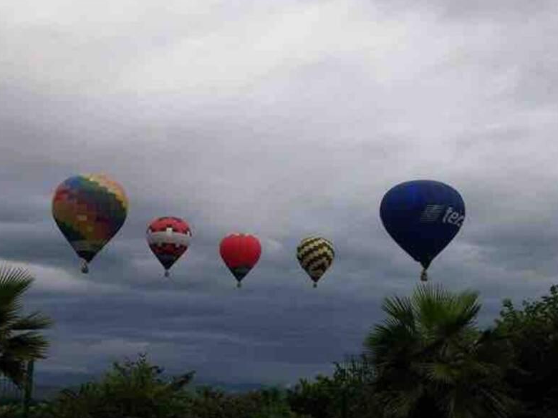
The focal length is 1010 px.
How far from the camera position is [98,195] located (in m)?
45.2

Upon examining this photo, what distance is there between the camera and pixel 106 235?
4599cm

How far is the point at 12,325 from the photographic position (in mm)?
17935

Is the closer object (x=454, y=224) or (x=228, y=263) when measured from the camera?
(x=454, y=224)

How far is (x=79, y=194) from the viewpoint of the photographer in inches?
1774

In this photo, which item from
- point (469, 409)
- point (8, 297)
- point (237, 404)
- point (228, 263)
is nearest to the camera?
point (8, 297)

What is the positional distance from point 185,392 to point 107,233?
2067cm

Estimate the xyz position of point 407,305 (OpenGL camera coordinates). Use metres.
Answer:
(3.05, -2.28, -23.97)

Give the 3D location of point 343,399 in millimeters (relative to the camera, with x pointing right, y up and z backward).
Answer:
(1839, -5427, -28888)

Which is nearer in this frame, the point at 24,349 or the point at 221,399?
the point at 24,349

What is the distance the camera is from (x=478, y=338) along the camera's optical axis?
78.3ft

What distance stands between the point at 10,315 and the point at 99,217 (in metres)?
27.7

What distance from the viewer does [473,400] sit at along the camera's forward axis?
902 inches

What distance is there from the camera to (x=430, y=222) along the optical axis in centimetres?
4077

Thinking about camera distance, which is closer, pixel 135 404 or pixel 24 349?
pixel 24 349

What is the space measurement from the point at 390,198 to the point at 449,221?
2.69m

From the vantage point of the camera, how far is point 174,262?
2156 inches

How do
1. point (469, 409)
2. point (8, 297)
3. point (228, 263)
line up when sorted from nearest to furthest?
1. point (8, 297)
2. point (469, 409)
3. point (228, 263)

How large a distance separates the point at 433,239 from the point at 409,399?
61.8 feet

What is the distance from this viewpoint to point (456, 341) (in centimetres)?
2355

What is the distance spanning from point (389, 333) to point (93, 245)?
80.2ft

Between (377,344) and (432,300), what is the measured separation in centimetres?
164

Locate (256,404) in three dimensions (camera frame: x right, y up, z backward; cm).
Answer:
(-88, -750, -3869)
